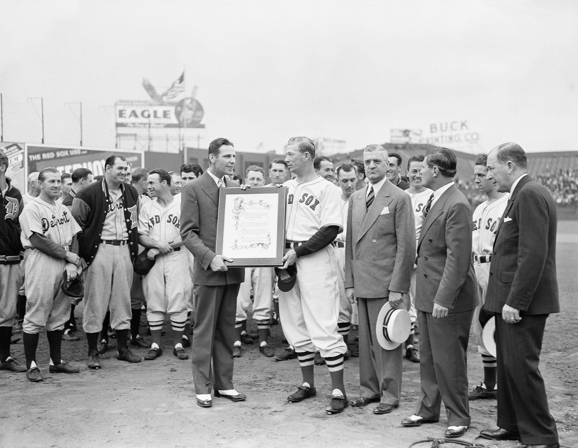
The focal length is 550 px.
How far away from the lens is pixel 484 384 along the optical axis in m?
5.12

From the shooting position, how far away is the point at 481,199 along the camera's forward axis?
35156mm

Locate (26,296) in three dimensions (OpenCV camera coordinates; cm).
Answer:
(-279, 77, 586)

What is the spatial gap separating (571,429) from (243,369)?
324cm

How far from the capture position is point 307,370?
195 inches

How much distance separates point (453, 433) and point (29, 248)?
4486mm

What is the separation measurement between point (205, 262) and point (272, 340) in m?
3.04

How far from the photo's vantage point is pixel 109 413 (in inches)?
173

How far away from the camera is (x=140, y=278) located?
24.1 feet

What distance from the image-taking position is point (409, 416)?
14.6 feet

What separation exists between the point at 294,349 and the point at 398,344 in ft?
3.21

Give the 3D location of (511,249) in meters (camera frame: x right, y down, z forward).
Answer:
(1.54, 0.18, 3.83)

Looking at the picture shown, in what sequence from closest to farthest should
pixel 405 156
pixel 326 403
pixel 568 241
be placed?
pixel 326 403 → pixel 568 241 → pixel 405 156

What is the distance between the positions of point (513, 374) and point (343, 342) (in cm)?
150

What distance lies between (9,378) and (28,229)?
1516 mm

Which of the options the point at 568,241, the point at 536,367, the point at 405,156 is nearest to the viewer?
the point at 536,367

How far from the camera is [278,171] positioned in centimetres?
727

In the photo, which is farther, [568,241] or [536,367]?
[568,241]

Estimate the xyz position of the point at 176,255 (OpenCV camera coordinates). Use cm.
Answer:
(-138, 39, 673)

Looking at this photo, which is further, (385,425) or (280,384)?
(280,384)

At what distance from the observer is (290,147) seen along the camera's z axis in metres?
4.84

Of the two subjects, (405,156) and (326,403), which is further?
(405,156)

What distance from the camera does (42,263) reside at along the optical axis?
5.73 metres
